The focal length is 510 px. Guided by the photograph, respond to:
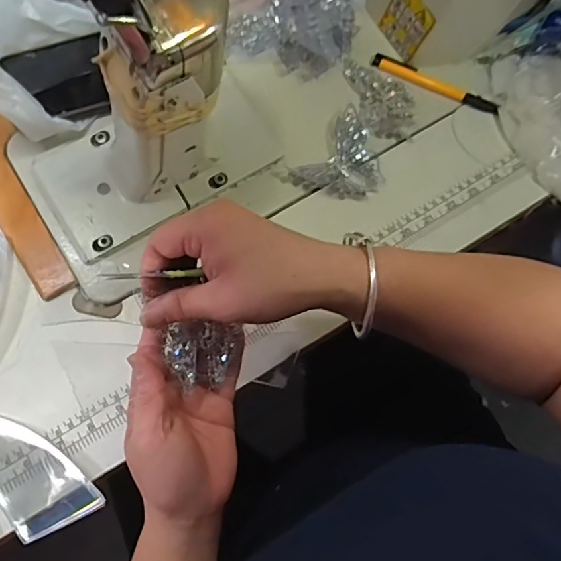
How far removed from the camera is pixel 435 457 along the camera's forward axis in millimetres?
308

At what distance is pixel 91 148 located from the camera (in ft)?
1.42

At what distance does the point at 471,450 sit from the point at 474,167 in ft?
0.96

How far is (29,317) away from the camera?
401 mm

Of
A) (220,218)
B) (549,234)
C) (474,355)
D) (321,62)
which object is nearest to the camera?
(220,218)

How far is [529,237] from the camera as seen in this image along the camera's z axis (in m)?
0.64

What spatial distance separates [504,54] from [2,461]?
1.882 feet

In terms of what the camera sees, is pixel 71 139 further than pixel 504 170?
No

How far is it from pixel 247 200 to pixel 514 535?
0.31 metres

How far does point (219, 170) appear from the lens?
1.491 ft

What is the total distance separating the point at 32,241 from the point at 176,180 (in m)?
0.13

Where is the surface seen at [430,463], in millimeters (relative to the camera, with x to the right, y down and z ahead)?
(84, 105, 304)

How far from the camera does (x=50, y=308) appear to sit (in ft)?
1.33

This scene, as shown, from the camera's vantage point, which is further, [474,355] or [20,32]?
[20,32]

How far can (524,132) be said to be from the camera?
502 millimetres

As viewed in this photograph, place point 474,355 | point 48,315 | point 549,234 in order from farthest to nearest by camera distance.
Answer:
point 549,234
point 48,315
point 474,355

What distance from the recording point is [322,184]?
461 millimetres

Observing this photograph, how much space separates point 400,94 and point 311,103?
0.08 meters

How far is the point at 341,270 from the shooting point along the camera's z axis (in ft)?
0.98

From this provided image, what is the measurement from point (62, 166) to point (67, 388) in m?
0.19

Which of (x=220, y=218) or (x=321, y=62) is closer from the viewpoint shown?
(x=220, y=218)

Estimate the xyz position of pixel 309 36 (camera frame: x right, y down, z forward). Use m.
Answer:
(0.024, -0.225, 0.486)

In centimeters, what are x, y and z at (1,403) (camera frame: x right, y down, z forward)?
(-21.7, 9.5, 37.2)
